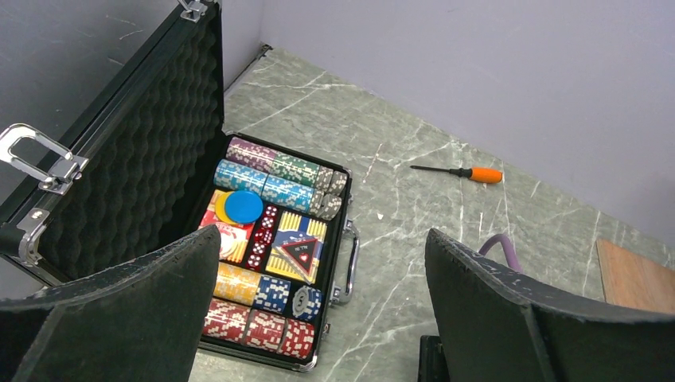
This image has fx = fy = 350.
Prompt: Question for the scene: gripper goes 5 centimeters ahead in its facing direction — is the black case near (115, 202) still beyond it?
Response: Yes.

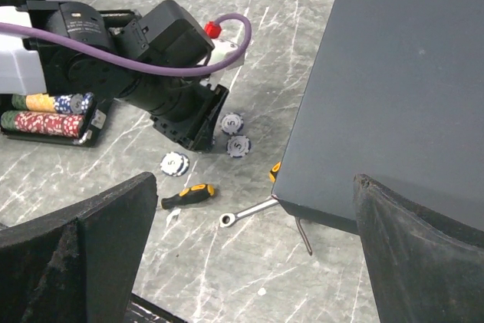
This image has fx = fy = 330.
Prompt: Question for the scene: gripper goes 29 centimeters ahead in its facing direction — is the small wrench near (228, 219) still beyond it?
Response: No.

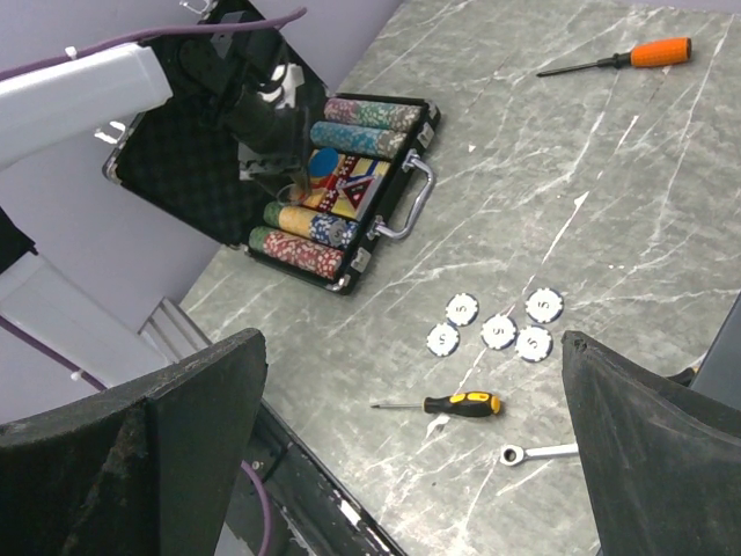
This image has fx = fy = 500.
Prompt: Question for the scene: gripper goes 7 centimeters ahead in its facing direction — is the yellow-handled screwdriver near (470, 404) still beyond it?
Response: Yes.

